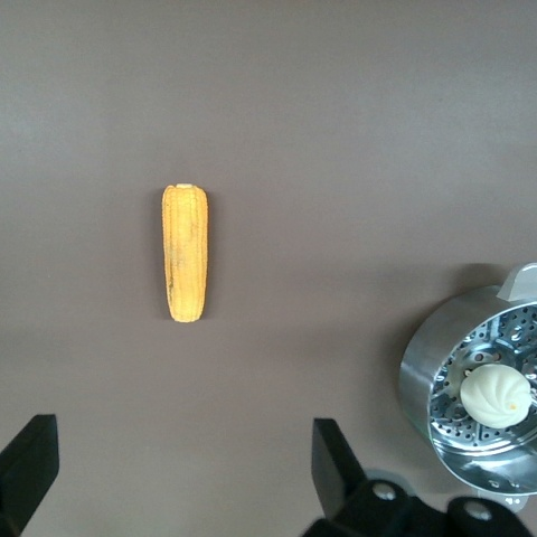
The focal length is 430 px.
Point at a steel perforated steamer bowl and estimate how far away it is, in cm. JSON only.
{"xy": [514, 324], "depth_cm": 53.2}
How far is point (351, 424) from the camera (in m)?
0.570
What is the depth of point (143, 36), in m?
0.466
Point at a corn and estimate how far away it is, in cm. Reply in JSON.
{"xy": [184, 200], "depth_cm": 46.2}
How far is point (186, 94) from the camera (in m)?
0.479
